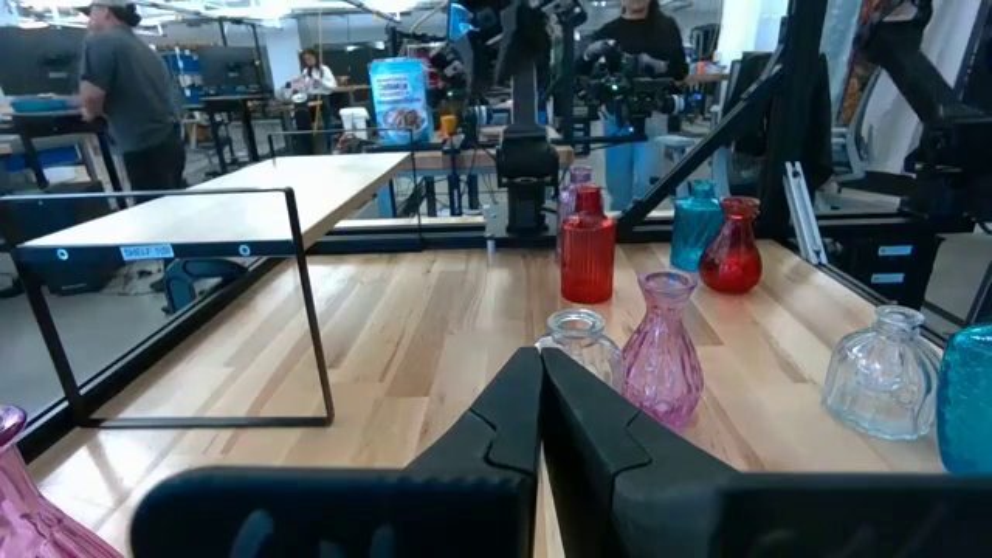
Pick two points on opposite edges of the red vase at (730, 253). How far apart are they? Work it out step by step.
Physical span ≈ 10.7 cm
Edge pixels: (730, 197), (730, 292)
Apparent span = 292 - 197 = 95 px
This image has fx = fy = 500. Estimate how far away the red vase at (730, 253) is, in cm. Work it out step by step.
Distance from the camera = focal length · physical span / apparent span = 500 · 10.7 / 95 = 56.3 cm
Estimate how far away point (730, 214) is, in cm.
56.6
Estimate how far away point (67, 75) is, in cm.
337.5
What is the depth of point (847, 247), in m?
0.741
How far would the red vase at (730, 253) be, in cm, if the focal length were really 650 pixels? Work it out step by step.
Distance from the camera = focal length · physical span / apparent span = 650 · 10.7 / 95 = 73.2 cm
